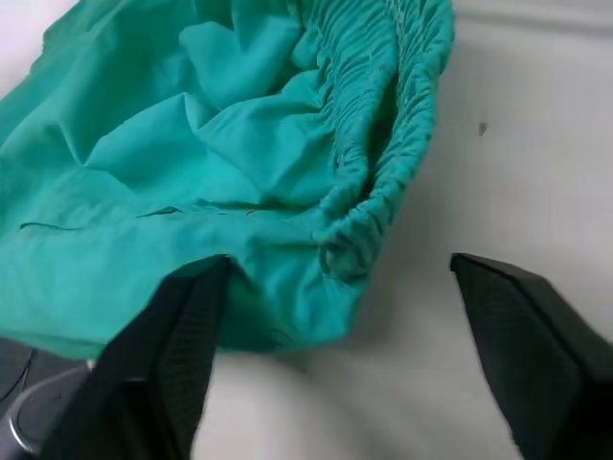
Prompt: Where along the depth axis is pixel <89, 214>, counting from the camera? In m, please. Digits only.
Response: 0.149

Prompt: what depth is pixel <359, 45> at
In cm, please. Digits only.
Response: 13.4

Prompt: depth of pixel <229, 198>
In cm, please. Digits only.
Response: 13.5

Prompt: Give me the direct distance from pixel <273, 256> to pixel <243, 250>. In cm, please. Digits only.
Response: 0.8

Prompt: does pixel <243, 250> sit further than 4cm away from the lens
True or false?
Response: true

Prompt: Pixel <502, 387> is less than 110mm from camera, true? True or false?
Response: true

